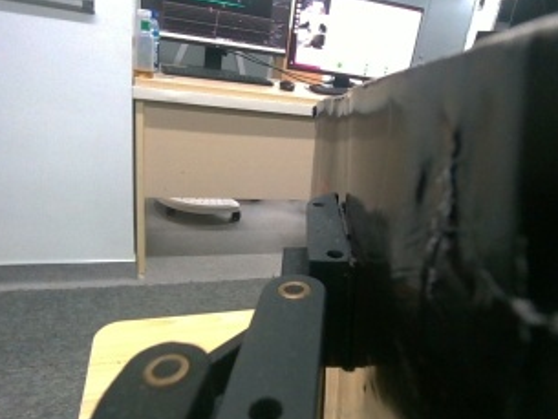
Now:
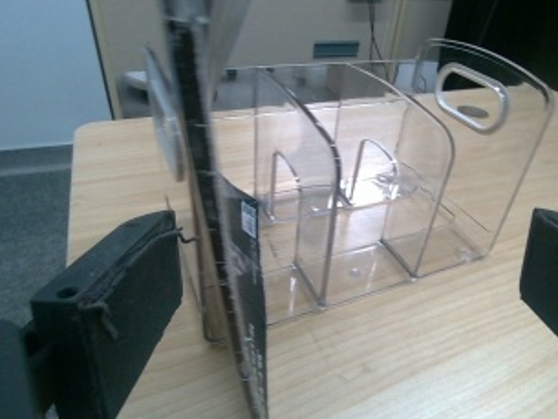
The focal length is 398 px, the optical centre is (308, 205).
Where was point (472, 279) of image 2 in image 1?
out of view
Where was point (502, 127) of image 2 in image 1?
out of view
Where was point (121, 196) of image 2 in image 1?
out of view
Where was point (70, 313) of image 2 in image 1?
on the gripper
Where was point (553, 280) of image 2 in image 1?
on the gripper
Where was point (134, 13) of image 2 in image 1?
[175, 147]
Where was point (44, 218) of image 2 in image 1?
[42, 346]
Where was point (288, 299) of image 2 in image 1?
out of view
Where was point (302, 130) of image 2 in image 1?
out of view
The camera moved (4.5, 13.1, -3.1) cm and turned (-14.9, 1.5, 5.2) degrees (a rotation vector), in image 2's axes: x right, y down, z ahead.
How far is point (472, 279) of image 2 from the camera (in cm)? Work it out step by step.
Match in image 1: out of view, so can't triangulate
Estimated depth ≈ 31.6 cm
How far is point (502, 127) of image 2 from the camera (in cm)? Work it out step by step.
Match in image 1: out of view, so can't triangulate
Estimated depth ≈ 29.4 cm
